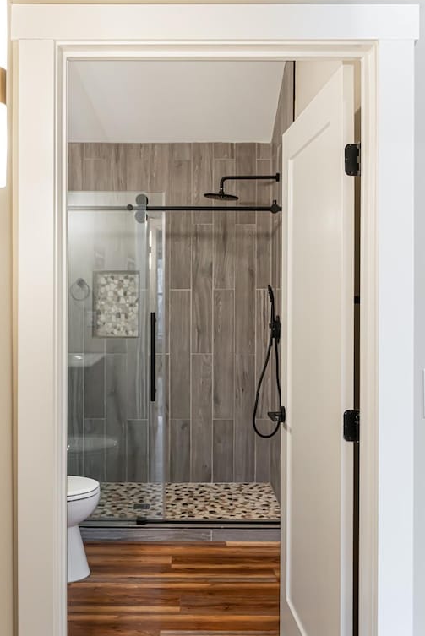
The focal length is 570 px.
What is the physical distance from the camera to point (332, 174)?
1.68 metres

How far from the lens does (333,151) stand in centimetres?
168

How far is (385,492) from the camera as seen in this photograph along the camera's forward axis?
1.41 metres

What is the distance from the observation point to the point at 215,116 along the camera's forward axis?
13.4 ft

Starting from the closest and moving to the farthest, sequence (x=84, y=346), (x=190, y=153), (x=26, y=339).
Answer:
(x=26, y=339), (x=84, y=346), (x=190, y=153)

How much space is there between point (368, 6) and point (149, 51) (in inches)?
21.7

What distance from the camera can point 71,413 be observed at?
3.26 m

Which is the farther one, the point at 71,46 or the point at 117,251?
the point at 117,251

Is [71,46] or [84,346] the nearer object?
[71,46]

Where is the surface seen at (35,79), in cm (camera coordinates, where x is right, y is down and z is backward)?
(-44, -59, -144)

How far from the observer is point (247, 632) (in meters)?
2.30

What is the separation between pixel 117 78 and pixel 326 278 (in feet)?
8.36

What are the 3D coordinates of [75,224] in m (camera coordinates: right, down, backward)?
(-0.80, -0.54, -3.34)

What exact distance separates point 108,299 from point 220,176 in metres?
1.52

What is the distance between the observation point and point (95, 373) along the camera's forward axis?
3.33 m

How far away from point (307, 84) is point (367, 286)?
1.24 metres

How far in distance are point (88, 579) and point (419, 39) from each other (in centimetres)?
263

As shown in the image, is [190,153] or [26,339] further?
[190,153]

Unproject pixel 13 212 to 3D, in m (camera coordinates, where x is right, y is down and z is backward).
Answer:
(-0.50, -0.27, -1.44)

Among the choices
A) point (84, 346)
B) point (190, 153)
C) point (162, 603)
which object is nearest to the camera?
point (162, 603)

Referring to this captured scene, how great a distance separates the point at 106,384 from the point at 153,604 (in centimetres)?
128

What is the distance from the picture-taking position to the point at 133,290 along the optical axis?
3.40 meters

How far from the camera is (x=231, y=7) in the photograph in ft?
4.77
